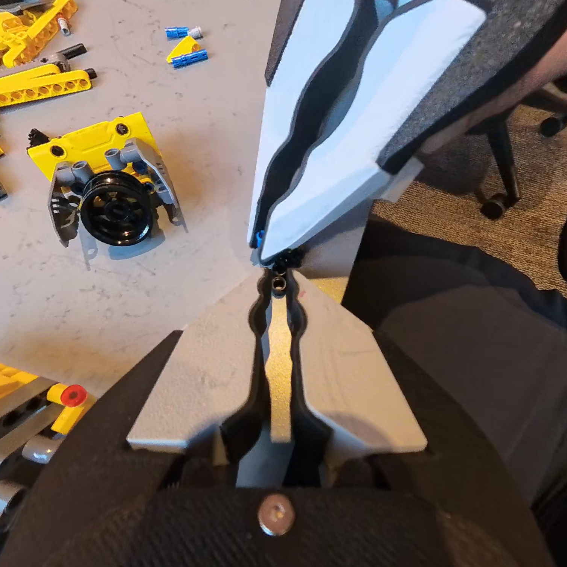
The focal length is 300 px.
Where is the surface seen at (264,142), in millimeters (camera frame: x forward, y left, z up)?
(130, 8, 58)

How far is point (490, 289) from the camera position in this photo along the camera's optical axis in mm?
253

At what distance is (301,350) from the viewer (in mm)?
88

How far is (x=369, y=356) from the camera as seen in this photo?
8.5cm

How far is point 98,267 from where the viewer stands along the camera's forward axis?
0.159 metres

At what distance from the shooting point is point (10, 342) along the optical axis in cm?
14.5

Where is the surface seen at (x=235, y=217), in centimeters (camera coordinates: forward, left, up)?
(17.0, 2.6, 3.5)

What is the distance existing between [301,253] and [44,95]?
197mm

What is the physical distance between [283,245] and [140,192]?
0.075 meters

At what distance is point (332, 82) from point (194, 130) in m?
0.106

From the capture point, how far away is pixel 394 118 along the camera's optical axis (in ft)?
0.312

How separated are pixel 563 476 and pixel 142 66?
0.390 meters

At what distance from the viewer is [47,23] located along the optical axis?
8.64 inches

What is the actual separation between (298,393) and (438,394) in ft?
0.113

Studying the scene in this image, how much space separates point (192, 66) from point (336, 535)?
0.257 metres

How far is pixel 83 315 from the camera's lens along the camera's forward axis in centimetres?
15.0

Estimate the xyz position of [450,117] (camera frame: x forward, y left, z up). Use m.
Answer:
(0.088, -0.046, 0.045)

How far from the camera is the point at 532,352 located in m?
0.226
